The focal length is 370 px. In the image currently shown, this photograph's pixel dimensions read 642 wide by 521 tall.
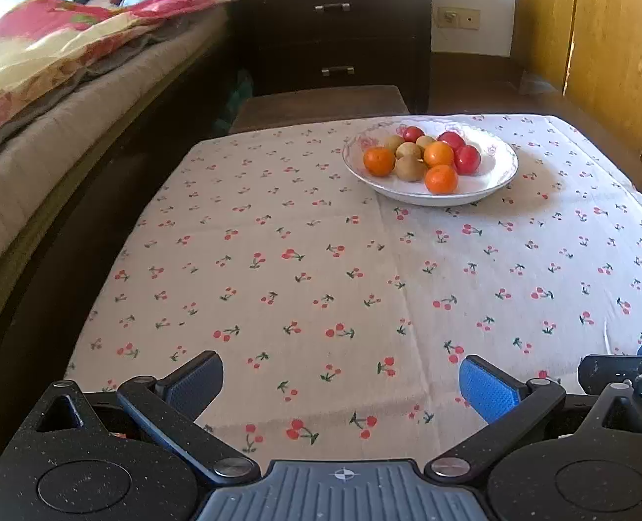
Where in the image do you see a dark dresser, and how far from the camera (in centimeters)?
(346, 39), 92.4 centimeters

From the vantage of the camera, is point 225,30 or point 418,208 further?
point 225,30

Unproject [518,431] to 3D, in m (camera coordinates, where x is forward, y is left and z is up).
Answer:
(0.066, -0.043, -0.037)

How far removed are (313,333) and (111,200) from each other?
29.1 cm

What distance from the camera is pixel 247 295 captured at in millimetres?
288

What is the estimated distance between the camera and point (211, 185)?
42.3 centimetres

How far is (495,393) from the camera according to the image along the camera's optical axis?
10.2cm

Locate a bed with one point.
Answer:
[25, 162]

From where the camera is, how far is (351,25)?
89.4 centimetres

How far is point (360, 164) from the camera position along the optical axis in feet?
1.257

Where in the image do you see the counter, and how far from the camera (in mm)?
[346, 286], 286 mm

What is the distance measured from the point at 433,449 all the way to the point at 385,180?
271 mm

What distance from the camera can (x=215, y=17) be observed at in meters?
0.765

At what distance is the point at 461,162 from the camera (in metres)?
0.361

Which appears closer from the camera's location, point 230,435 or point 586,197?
point 230,435

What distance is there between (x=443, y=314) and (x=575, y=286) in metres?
0.122

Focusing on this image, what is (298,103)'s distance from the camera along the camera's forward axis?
1.942ft

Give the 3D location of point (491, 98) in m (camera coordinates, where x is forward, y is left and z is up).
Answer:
(1.176, -0.621, 0.610)

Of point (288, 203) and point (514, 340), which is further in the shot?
point (288, 203)

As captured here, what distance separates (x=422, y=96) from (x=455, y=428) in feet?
3.534
